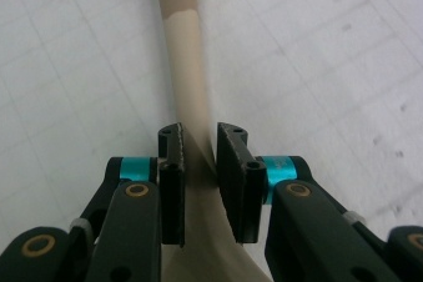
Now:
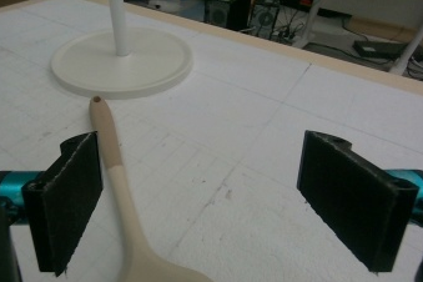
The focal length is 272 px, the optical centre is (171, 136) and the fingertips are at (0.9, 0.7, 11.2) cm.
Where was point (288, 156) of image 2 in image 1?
out of view
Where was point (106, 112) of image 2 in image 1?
out of view
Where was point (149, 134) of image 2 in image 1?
out of view
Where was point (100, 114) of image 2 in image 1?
out of view
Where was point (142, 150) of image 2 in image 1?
[294, 28]
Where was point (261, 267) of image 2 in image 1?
out of view
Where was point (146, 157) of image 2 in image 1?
[297, 48]
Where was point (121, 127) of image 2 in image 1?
out of view
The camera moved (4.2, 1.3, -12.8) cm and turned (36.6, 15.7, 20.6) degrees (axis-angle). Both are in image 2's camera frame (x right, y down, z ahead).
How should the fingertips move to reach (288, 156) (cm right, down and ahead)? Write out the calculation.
Same point in image 1: out of view, so can't triangulate
Depth ≈ 27.0 cm
Right of the camera = (x - centre x) × depth / focal length = (288 - 171) × 27.0 / 272 = 11.6 cm
Down from the camera = (y - centre y) × depth / focal length = (156 - 136) × 27.0 / 272 = 2.0 cm
Offset = (right, down, depth) - fingertips = (11.6, 2.0, 27.0) - (0.9, 0.7, 11.2) = (10.7, 1.3, 15.8) cm
Between the fingers? no
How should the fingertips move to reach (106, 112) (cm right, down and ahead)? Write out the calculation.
Same point in image 1: out of view, so can't triangulate
Depth ≈ 29.6 cm
Right of the camera = (x - centre x) × depth / focal length = (106 - 171) × 29.6 / 272 = -7.1 cm
Down from the camera = (y - centre y) × depth / focal length = (112 - 136) × 29.6 / 272 = -2.6 cm
Offset = (right, down, depth) - fingertips = (-7.1, -2.6, 29.6) - (0.9, 0.7, 11.2) = (-8.0, -3.3, 18.4) cm
Between the fingers? no
